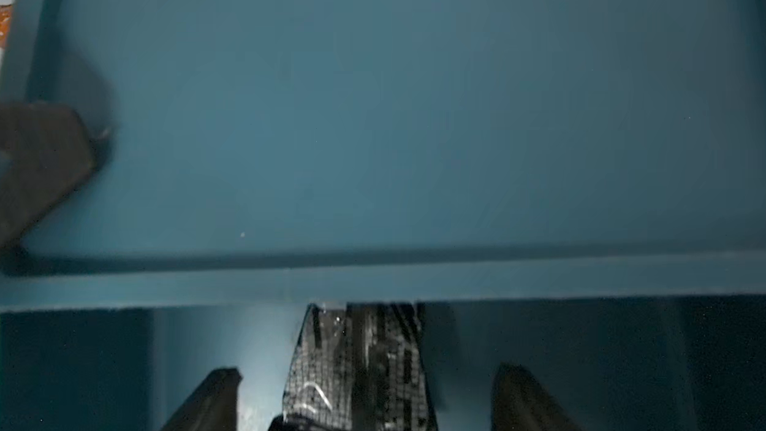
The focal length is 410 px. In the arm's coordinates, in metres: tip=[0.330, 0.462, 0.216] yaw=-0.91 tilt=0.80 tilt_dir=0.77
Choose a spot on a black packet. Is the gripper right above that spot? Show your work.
Black packet: at (355, 423)
Spot straight below the gripper: (369, 379)
Gap right in the picture ≈ -0.005 m
Gap up in the picture ≈ -0.011 m
Picture right, in the arm's axes = (cos(yaw), sin(yaw)) = (cos(-0.91), sin(-0.91)) = (0.614, -0.790)
Picture up, in the arm's axes = (-sin(yaw), cos(yaw)) = (0.790, 0.614)
Move = gap right × picture right + gap up × picture up = -0.005 × (0.614, -0.790) + (-0.011) × (0.790, 0.614) = (-0.012, -0.003) m
Target = tip + move = (0.330, 0.462) + (-0.012, -0.003) = (0.318, 0.459) m
Length of the move = √((-0.012)² + (-0.003)²) = 0.012 m
Lined up (within 0.02 m)? 0.012 < 0.02, so yes
